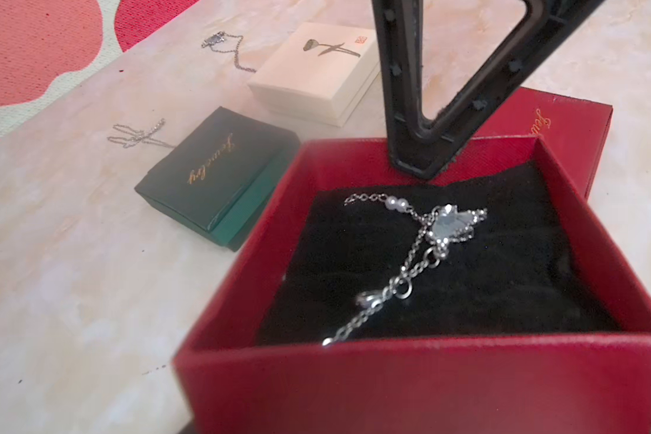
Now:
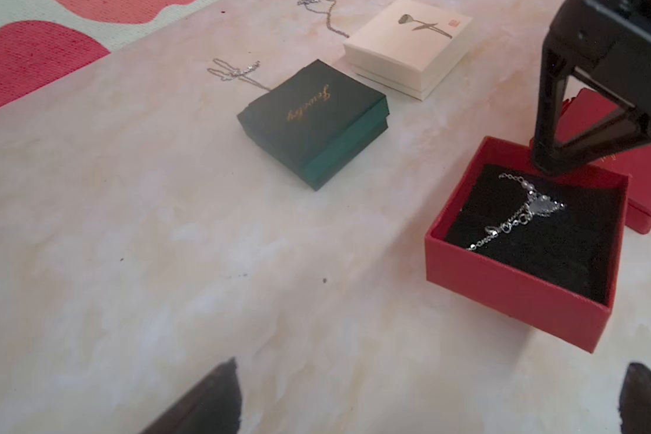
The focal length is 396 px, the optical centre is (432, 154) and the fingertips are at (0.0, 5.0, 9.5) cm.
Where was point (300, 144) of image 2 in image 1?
[209, 205]
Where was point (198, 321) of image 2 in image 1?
out of view
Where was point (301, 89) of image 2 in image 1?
[204, 143]
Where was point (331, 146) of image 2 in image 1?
[242, 200]
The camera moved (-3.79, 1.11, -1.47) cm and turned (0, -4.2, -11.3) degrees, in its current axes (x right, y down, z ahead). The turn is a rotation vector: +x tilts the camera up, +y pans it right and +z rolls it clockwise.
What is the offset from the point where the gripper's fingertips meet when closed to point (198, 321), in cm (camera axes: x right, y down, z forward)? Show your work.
In image 1: out of view, so can't triangulate
Depth ≈ 24.1 cm
Right of the camera ≈ -14.3 cm
Down from the camera ≈ 9.6 cm
From the fingertips = (right, down, depth) - fingertips = (-14.3, 9.6, 24.1) - (0.0, 5.0, 9.5) = (-14.3, 4.6, 14.6) cm
If I closed now, would that point be between the fingertips? no
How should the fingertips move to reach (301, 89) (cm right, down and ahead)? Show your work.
In image 1: (204, 143)
Lens distortion: small
Without the rotation = (204, 143) rotated by (0, 4.2, 11.3) degrees = (247, 103)
Parallax in x = 247 - 301 = -54 px
Pixels from centre = 247 - 432 = -185 px
Depth = (focal length × move right - pixels from centre × move ahead) / parallax = (396 × (-3.79) - (-185) × (-1.47)) / (-54) = (-1500.84 - 271.95) / (-54) = -1772.79 / (-54) = 32.8 cm
Right of the camera ≈ -10.8 cm
Down from the camera ≈ -5.0 cm
From the fingertips = (right, down, depth) - fingertips = (-10.8, -5.0, 32.8) - (0.0, 5.0, 9.5) = (-10.8, -10.0, 23.3) cm
If I closed now, would that point be between the fingertips? no
